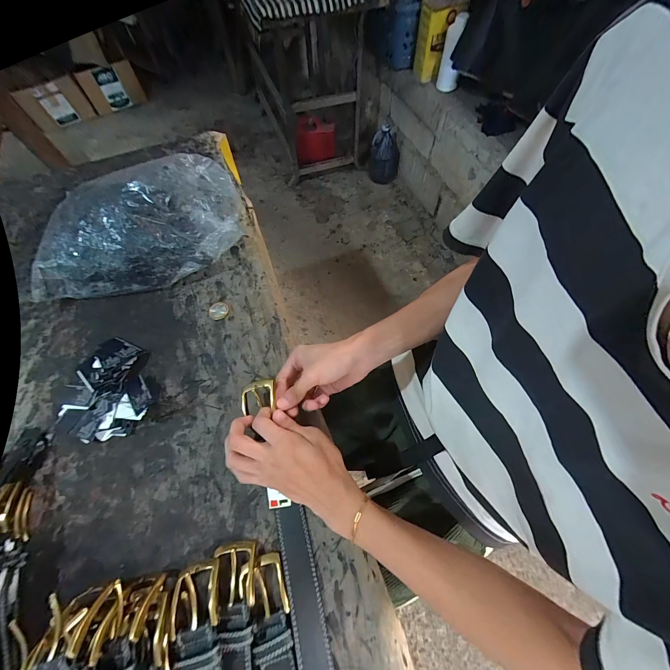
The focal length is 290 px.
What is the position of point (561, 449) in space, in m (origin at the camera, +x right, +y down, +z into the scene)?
(0.191, 0.097, 0.244)

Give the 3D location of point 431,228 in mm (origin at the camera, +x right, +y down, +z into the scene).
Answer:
(526, -582, 1581)

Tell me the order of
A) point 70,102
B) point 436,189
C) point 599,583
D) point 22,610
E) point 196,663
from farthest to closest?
1. point 70,102
2. point 436,189
3. point 22,610
4. point 196,663
5. point 599,583

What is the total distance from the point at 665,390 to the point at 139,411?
47.2cm

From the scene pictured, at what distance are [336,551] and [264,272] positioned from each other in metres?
0.400

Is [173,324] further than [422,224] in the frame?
No

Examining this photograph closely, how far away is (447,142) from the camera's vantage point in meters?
1.313

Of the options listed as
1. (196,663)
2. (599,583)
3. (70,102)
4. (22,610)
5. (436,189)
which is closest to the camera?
(599,583)

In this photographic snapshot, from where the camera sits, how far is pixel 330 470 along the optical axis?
308 millimetres

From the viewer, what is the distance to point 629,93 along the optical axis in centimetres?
15.7

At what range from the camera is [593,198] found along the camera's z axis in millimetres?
180

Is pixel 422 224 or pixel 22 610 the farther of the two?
pixel 422 224

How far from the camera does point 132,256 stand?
401 mm

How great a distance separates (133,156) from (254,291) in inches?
16.73

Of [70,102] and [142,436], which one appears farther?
[70,102]

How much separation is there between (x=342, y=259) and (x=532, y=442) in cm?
128.4

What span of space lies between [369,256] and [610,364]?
4.511 ft

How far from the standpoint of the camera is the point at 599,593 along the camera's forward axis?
222 millimetres

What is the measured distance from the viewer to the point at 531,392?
0.262 metres

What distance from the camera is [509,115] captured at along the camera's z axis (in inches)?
44.74

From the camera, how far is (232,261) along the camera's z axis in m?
0.479

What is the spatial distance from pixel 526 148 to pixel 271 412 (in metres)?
0.354

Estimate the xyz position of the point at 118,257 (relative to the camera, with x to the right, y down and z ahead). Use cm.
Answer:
(-29.9, -10.7, 39.9)
